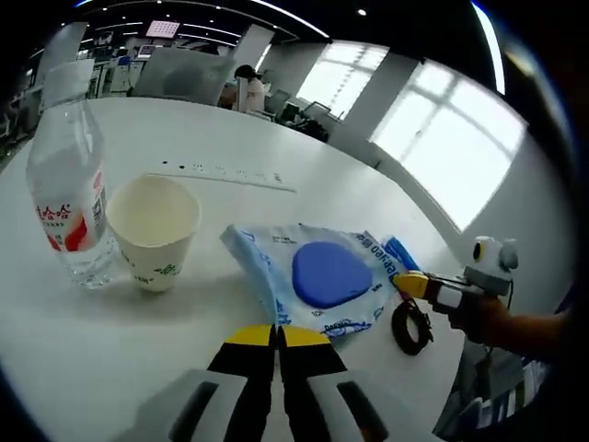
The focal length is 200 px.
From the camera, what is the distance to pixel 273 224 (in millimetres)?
278

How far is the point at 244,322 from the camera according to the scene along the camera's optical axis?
6.61 inches

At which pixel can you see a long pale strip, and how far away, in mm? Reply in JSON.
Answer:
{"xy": [225, 175], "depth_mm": 310}

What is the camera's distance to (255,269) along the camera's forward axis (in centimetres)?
13.5

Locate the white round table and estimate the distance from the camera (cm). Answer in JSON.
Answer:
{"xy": [276, 157], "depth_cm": 44.2}

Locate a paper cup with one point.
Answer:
[154,231]

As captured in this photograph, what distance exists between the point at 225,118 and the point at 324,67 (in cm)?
395.1

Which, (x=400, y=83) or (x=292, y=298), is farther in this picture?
(x=400, y=83)

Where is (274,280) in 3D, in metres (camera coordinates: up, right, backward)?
(-0.037, -0.010, -0.142)

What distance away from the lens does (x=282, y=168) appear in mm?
412

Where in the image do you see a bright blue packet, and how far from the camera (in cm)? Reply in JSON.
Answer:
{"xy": [399, 252], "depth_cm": 36.3}

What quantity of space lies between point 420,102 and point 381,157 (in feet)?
3.288

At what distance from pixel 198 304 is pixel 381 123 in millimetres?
2934

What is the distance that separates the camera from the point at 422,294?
176mm

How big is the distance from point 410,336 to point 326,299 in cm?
21.7

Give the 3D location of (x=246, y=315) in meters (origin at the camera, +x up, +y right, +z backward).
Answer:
(-0.082, -0.040, -0.174)

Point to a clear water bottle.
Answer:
[66,193]

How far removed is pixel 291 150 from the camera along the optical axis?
0.514 metres

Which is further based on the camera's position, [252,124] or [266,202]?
[252,124]

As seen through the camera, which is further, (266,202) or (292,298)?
(266,202)

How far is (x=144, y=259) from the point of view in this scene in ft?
0.340

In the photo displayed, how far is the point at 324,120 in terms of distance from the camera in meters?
2.554
